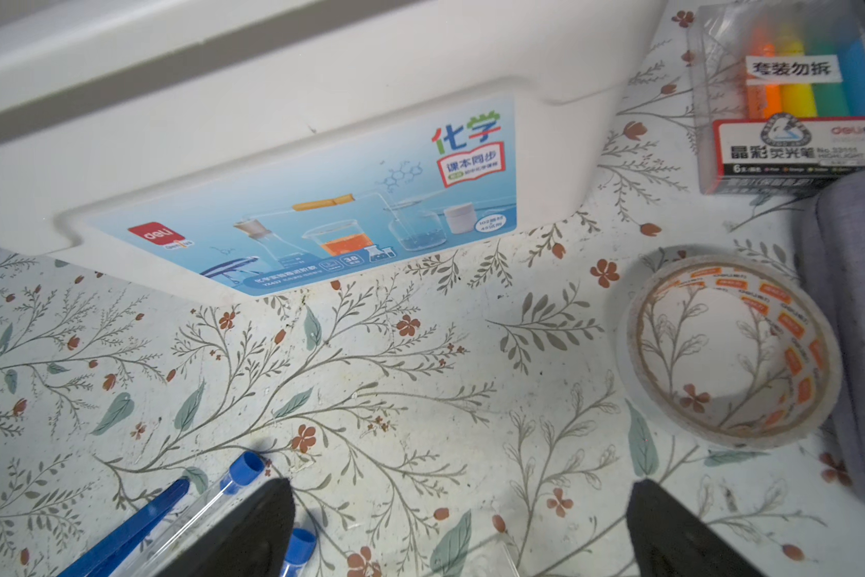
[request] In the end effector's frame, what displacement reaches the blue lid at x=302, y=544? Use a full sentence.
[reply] The arm brings its fingertips to the blue lid at x=302, y=544 by translating the gripper 82 mm to the left, 103 mm down and 49 mm forward.
